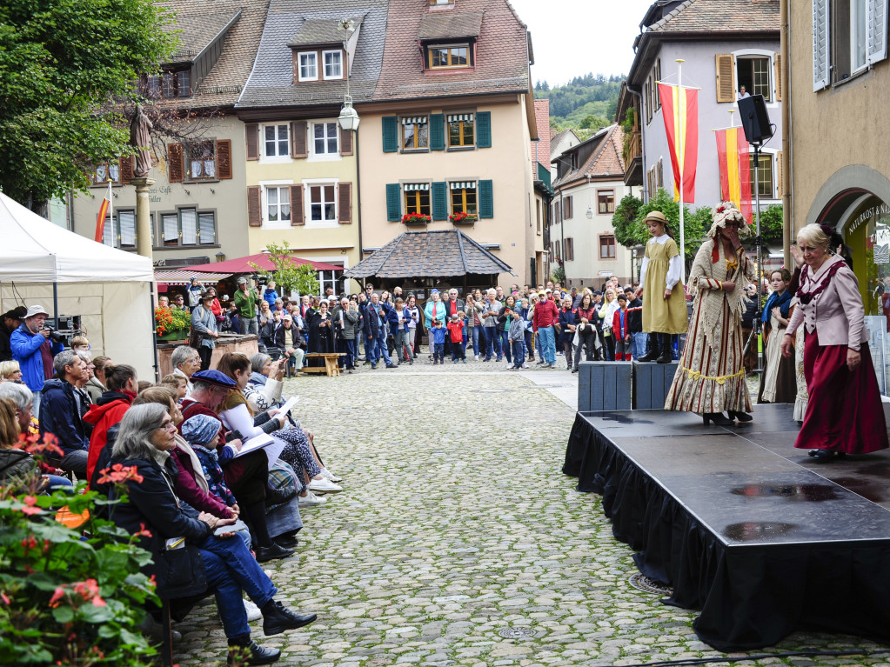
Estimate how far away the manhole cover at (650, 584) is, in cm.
604.1
